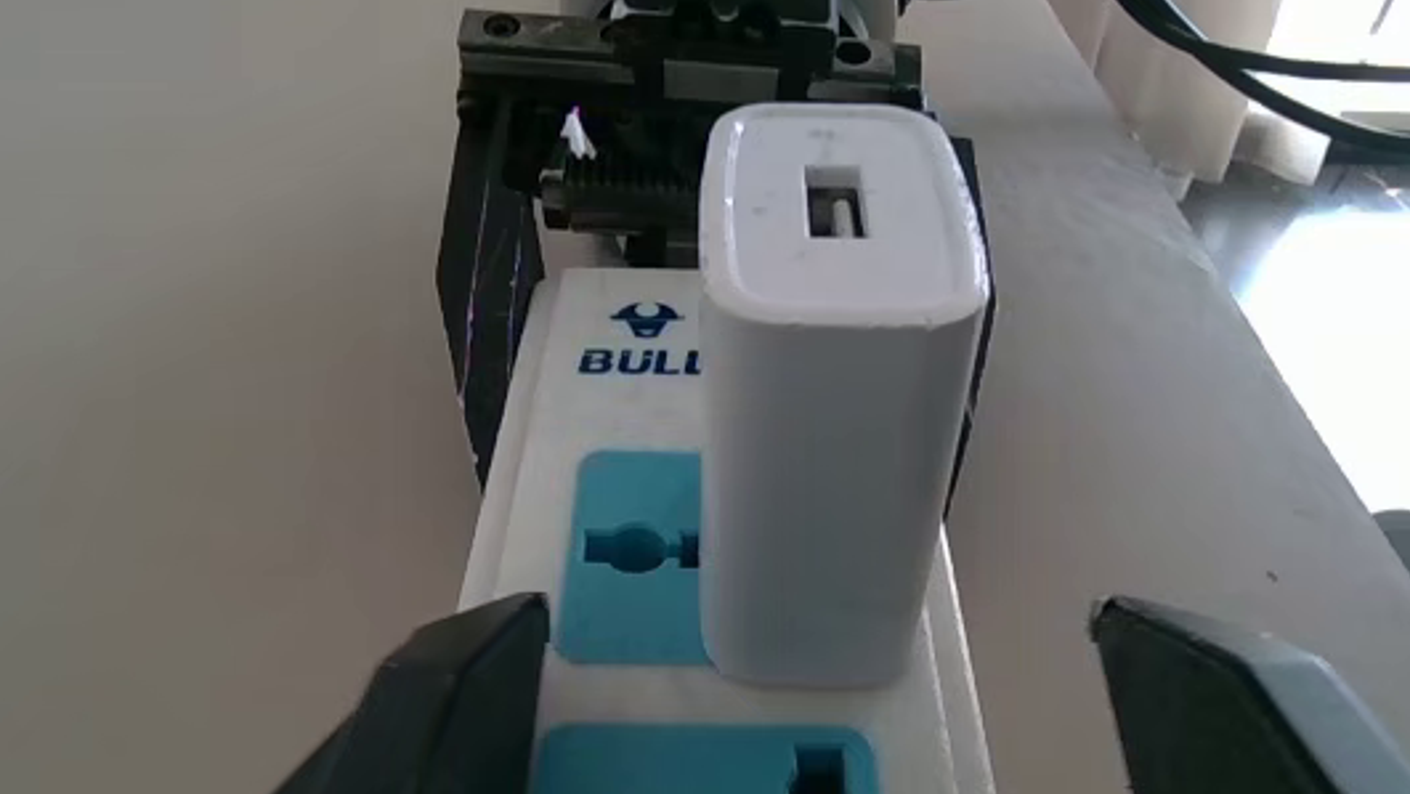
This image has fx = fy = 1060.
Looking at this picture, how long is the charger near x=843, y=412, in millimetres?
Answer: 56 millimetres
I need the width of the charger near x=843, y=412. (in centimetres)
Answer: 2.2 centimetres
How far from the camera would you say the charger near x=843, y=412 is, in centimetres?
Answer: 8.3 centimetres
